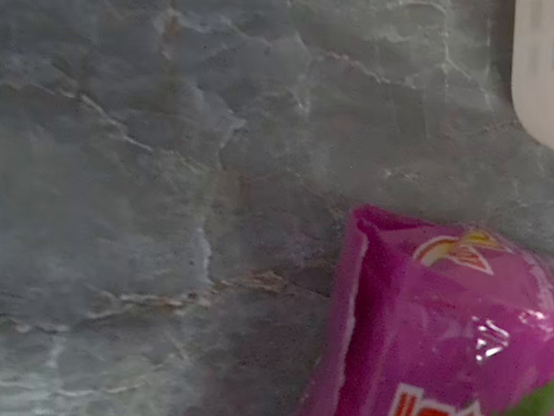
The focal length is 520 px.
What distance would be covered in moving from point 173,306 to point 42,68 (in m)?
0.06

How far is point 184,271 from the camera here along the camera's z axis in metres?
0.14

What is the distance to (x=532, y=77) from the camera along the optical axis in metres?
0.14

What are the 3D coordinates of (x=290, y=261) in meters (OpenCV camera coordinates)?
(0.005, 0.014, 0.145)

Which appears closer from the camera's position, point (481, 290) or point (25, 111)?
point (481, 290)

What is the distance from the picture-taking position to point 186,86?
13.4cm

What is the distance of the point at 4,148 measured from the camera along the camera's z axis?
128 mm

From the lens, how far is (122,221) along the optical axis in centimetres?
13.4

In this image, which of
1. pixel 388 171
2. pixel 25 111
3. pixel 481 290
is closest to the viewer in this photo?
pixel 481 290

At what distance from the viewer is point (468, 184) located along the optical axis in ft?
0.51

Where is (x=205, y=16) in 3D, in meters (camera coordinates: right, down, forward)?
(-0.014, -0.040, 0.133)

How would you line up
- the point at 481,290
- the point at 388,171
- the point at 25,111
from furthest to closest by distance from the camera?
the point at 388,171 → the point at 25,111 → the point at 481,290

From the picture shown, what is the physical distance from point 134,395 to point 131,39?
80 millimetres

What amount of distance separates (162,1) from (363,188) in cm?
6.3

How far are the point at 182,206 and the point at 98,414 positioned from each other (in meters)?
0.05

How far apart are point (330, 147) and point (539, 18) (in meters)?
0.06

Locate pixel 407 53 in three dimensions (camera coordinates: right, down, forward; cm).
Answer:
(3.7, -4.0, 14.6)

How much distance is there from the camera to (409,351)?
0.09 meters

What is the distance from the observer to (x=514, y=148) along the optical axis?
0.517 feet

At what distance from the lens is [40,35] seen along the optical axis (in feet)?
0.42

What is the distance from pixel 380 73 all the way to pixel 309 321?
0.222 ft
